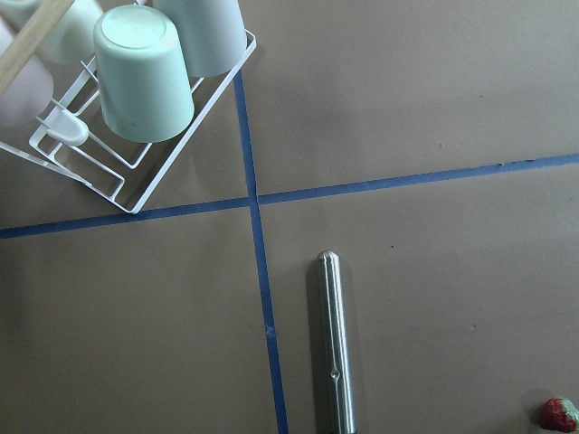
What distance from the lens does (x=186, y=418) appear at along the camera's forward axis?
41.1 cm

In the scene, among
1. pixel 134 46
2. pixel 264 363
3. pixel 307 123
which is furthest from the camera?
pixel 307 123

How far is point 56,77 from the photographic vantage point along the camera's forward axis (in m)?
0.45

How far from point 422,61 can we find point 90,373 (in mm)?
473

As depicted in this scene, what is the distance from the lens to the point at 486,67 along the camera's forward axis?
45.7cm

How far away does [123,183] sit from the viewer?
0.43 metres

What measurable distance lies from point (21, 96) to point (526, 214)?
0.48 m

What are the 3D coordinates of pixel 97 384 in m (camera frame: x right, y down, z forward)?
(-0.189, 0.163, 0.413)

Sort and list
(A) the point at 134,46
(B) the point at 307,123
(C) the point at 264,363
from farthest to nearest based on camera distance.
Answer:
(B) the point at 307,123 > (C) the point at 264,363 > (A) the point at 134,46

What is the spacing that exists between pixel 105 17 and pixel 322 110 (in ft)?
0.74

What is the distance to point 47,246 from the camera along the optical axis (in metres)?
0.43

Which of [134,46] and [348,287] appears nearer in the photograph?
[134,46]

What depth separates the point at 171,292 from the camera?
1.392ft

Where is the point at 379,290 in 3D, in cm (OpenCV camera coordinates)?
(9.1, 7.3, 42.9)

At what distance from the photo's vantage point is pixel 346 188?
0.44 metres

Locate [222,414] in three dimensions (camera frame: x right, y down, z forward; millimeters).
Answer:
(-66, 191, 412)

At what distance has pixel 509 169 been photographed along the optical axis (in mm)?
445

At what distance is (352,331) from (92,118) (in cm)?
34.6

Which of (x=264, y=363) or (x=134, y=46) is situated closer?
(x=134, y=46)

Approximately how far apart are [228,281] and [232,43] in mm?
223

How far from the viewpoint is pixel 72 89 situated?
0.44m

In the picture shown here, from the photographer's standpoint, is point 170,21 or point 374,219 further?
point 374,219

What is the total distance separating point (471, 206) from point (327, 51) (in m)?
0.23
